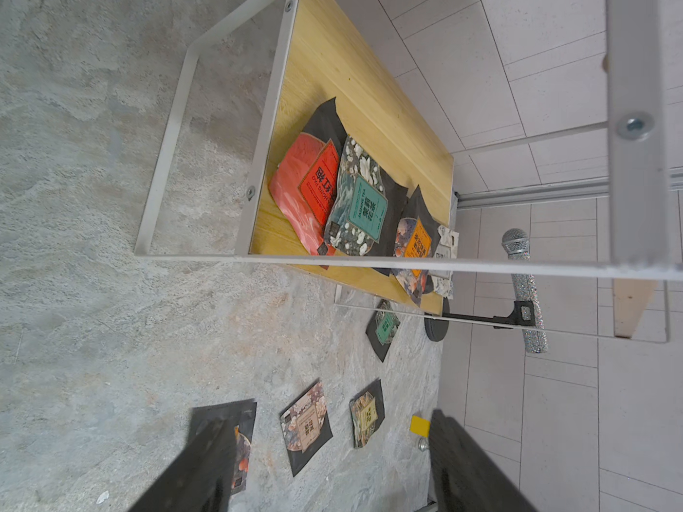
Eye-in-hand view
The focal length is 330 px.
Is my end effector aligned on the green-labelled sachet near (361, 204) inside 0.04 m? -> yes
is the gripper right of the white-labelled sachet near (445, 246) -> no
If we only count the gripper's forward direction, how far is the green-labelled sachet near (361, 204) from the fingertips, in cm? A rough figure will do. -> ~17 cm
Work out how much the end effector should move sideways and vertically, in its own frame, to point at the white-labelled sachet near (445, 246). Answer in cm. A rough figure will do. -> 13 cm right, then 9 cm down
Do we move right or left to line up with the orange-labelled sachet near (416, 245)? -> right
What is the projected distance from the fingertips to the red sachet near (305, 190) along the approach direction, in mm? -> ~143 mm
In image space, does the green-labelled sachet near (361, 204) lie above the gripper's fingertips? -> yes
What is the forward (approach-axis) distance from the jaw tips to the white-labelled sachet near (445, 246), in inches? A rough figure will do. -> ~11 in
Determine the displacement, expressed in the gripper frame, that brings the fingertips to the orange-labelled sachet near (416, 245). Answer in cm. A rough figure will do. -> 8 cm right, then 6 cm down, then 23 cm forward
